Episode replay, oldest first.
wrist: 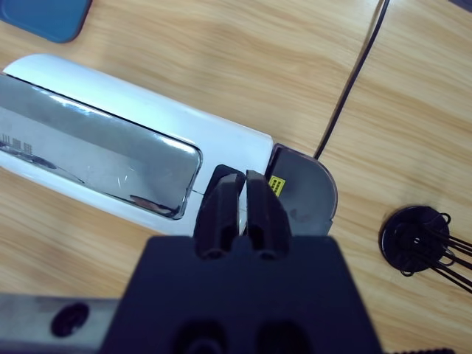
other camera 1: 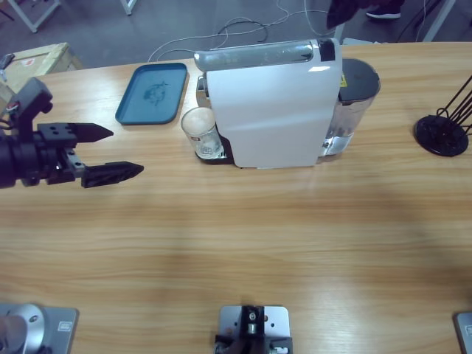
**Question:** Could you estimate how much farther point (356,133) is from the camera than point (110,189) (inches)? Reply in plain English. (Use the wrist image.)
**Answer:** 7.8 inches.

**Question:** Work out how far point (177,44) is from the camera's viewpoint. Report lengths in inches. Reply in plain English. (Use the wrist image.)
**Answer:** The camera is 13.1 inches from point (177,44).

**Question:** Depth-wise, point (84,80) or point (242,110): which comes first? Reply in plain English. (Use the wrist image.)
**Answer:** Point (84,80), I think.

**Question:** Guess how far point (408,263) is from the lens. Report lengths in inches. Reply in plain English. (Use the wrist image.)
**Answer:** It's 13.9 inches away.

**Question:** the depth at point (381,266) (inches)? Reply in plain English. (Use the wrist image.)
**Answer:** Point (381,266) sits about 14.4 inches away.

